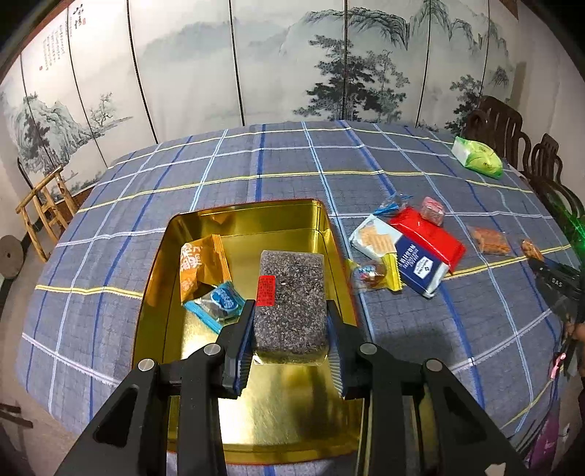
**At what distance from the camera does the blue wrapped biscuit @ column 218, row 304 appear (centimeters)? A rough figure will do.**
19

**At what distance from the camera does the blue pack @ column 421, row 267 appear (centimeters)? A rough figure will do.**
22

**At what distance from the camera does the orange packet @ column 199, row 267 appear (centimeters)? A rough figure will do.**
21

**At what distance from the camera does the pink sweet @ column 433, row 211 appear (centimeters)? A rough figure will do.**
25

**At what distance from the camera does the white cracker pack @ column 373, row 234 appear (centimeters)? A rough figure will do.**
25

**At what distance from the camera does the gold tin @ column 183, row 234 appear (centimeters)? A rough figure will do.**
25

